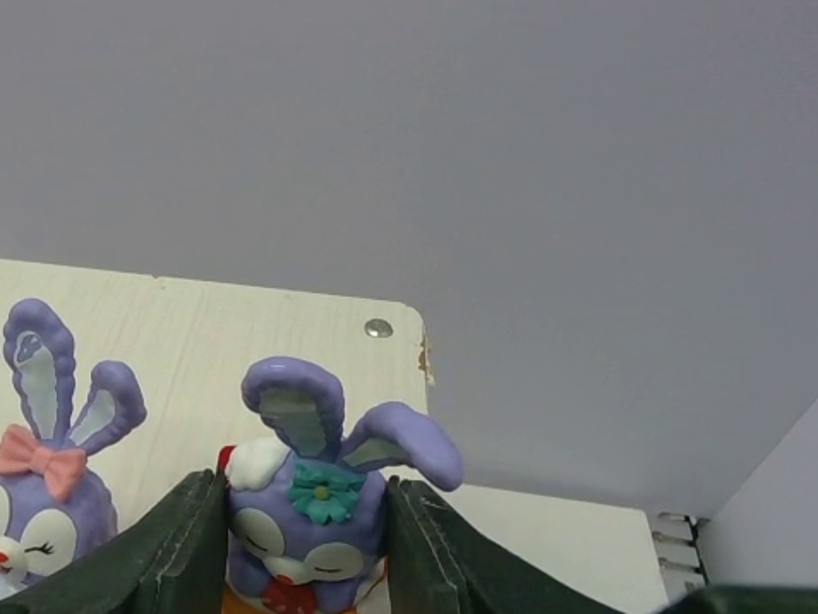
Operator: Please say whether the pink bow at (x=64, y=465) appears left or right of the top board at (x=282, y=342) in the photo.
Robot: left
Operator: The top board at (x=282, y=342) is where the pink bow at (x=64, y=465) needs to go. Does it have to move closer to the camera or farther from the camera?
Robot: farther
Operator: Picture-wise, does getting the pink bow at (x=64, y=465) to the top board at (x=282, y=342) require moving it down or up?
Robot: up
